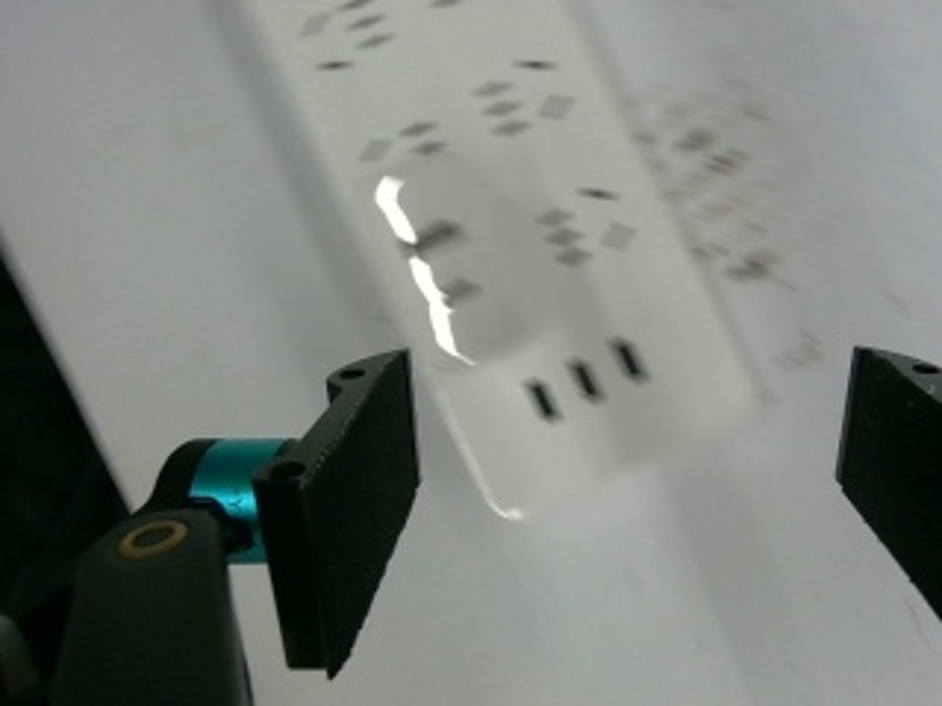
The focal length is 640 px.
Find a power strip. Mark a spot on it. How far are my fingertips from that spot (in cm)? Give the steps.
Where the fingertips would meet: pixel (612, 389), depth: about 11.2 cm
Power strip: pixel (578, 354), depth: about 18.7 cm
Forward = object depth - fingertip depth = 18.7 - 11.2 = 7.5 cm
Right of the fingertips: about -0.4 cm
Down from the fingertips: about -0.6 cm
Total distance = sqrt(forward^2 + right^2 + down^2) = sqrt(7.5^2 + (-0.4)^2 + (-0.6)^2) = 7.5 cm
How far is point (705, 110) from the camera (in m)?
0.208
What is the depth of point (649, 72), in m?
0.209
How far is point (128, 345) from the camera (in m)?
0.230
